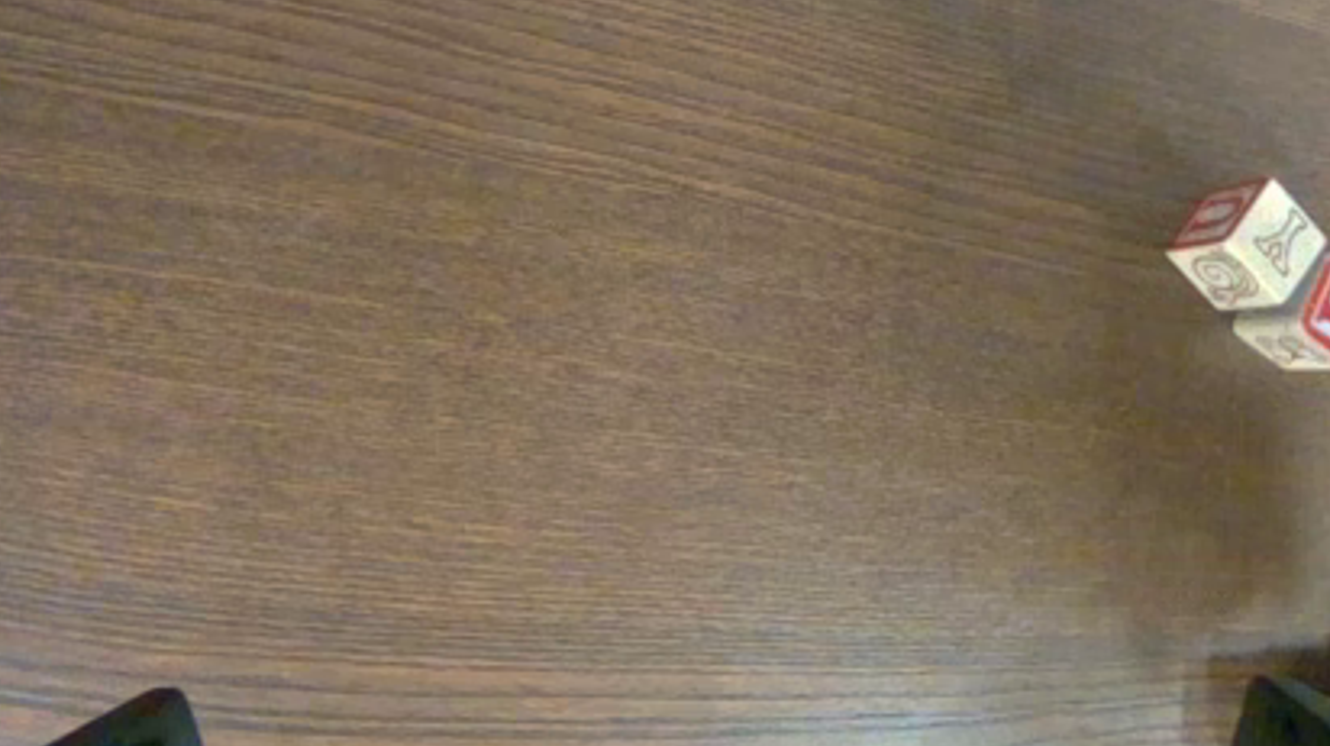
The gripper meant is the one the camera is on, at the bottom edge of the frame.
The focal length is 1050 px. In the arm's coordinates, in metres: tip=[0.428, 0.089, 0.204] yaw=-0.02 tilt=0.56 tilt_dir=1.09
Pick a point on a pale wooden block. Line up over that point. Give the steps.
Pale wooden block: at (1250, 240)
Spot straight below the gripper: (523, 513)
Gap right in the image ≈ 0.226 m
Gap up in the image ≈ 0.087 m
Image right, in the arm's axes = (cos(yaw), sin(yaw)) = (cos(-0.02), sin(-0.02)) = (1.000, -0.020)
Image up, in the arm's axes = (-sin(yaw), cos(yaw)) = (0.020, 1.000)
Move = gap right * image right + gap up * image up = 0.226 * (1.000, -0.020) + 0.087 * (0.020, 1.000) = (0.228, 0.082) m
New position = tip + move = (0.428, 0.089) + (0.228, 0.082) = (0.656, 0.171) m
Length of the move = sqrt(0.228^2 + 0.082^2) = 0.242 m
Lined up already (within 0.02 m)? 0.242 >= 0.02, so no
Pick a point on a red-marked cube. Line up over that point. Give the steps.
Red-marked cube: at (1315, 337)
Spot straight below the gripper: (523, 513)
Gap right in the image ≈ 0.255 m
Gap up in the image ≈ 0.056 m
Image right, in the arm's axes = (cos(yaw), sin(yaw)) = (cos(-0.02), sin(-0.02)) = (1.000, -0.020)
Image up, in the arm's axes = (-sin(yaw), cos(yaw)) = (0.020, 1.000)
Move = gap right * image right + gap up * image up = 0.255 * (1.000, -0.020) + 0.056 * (0.020, 1.000) = (0.256, 0.051) m
New position = tip + move = (0.428, 0.089) + (0.256, 0.051) = (0.684, 0.140) m
Length of the move = sqrt(0.256^2 + 0.051^2) = 0.261 m
Lined up already (within 0.02 m)? 0.261 >= 0.02, so no
